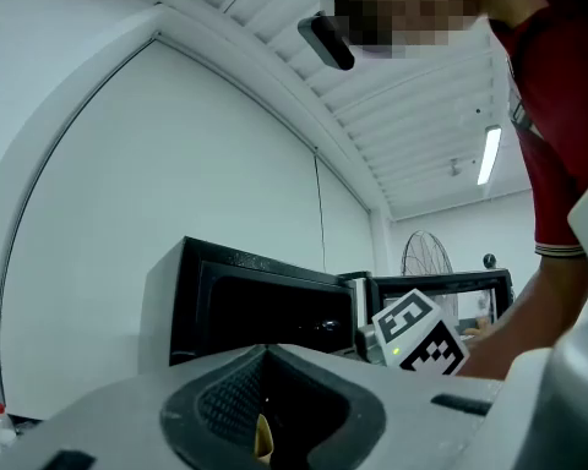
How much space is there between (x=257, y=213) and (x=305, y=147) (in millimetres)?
1218

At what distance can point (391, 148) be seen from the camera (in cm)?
247.4

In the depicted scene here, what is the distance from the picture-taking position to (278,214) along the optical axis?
128.4 centimetres

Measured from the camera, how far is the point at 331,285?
364 millimetres

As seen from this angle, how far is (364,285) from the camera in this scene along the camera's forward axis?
1.356ft

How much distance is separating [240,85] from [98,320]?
183.6 cm

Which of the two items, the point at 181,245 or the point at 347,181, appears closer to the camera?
the point at 181,245

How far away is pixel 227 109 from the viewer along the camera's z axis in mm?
1155

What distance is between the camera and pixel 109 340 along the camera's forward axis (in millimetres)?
377

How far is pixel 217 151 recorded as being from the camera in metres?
0.995

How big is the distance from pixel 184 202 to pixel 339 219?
1730 mm

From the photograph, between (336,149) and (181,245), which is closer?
(181,245)

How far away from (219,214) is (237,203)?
0.144 m

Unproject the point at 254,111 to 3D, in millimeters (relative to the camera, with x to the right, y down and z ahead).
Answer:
(-297, -1042, 1401)

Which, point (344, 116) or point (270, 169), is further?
point (344, 116)

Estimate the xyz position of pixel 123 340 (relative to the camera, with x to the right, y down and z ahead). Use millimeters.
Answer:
(-591, 366, 414)

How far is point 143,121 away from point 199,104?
424 millimetres

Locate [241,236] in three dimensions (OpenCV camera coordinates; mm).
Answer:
(-283, 7, 981)

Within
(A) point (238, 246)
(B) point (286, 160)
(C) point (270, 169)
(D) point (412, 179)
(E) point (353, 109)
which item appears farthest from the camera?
(D) point (412, 179)

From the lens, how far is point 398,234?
3868 millimetres

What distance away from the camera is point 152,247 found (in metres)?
0.598

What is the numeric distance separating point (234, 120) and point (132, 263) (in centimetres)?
115.8

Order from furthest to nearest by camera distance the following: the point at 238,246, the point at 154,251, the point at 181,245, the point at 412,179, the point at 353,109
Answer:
the point at 412,179 > the point at 353,109 > the point at 238,246 > the point at 154,251 > the point at 181,245
